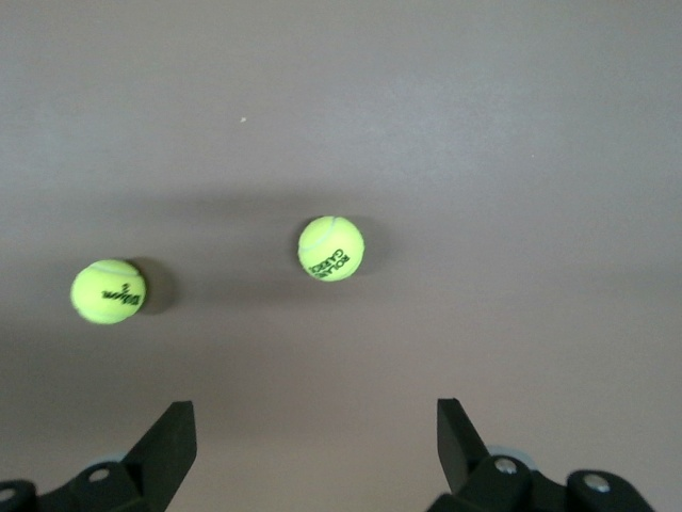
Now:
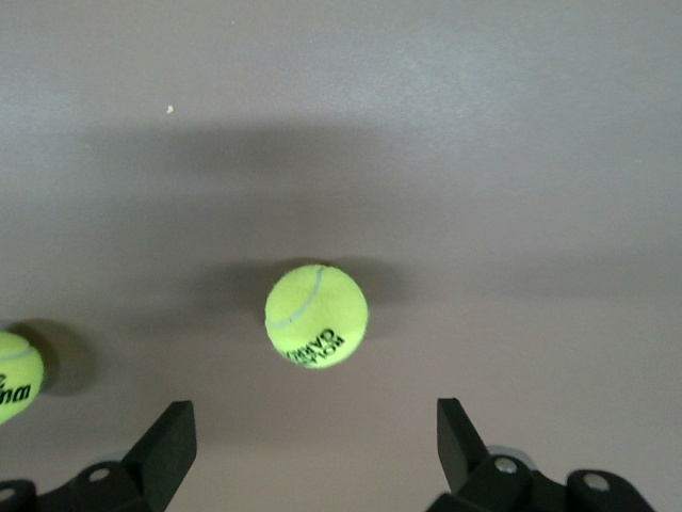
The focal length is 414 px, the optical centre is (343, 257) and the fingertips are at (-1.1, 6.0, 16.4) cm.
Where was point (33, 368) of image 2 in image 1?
[141, 286]
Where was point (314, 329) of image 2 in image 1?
[330, 248]
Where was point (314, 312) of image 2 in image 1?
[331, 240]
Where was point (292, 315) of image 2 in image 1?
[317, 241]
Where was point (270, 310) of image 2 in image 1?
[302, 241]
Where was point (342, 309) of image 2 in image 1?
[349, 239]
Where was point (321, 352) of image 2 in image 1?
[334, 264]
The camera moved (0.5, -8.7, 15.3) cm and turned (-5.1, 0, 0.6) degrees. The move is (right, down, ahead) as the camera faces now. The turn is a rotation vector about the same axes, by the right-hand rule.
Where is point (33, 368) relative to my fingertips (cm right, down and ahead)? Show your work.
Match in image 1: (141, 286)
Lens distortion: small
Without the rotation = (141, 286) rotated by (5.1, 0, -0.6) degrees = (142, 251)
Shift in y = 251 - 368 = -117 px
Pixels from centre = 251 - 257 = -6 px
Depth = (focal length * move down - pixels from centre * move ahead) / shift = (414 * (-8.7) - (-6) * 15.3) / (-117) = (-3601.8 - (-91.8)) / (-117) = -3510 / (-117) = 30.0 cm
Right of the camera ≈ -22.8 cm
Down from the camera ≈ 8.1 cm
From the fingertips = (right, down, depth) - fingertips = (-22.8, 8.1, 30.0) - (-1.1, 6.0, 16.4) = (-21.7, 2.1, 13.6) cm
Would closing now pinch that exact spot? no
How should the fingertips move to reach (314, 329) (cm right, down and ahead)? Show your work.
Match in image 1: (330, 248)
Lens distortion: small
Without the rotation = (330, 248) rotated by (5.1, 0, -0.6) degrees = (330, 211)
Shift in y = 211 - 329 = -118 px
Pixels from centre = 211 - 257 = -46 px
Depth = (focal length * move down - pixels from centre * move ahead) / shift = (414 * (-8.7) - (-46) * 15.3) / (-118) = (-3601.8 - (-703.8)) / (-118) = -2898 / (-118) = 24.6 cm
Right of the camera = (x - centre x) * depth / focal length = (314 - 343) * 24.6 / 414 = -1.7 cm
Down from the camera = (y - centre y) * depth / focal length = (329 - 257) * 24.6 / 414 = 4.3 cm
From the fingertips = (right, down, depth) - fingertips = (-1.7, 4.3, 24.6) - (-1.1, 6.0, 16.4) = (-0.6, -1.7, 8.2) cm
Would closing now pinch that exact spot? no
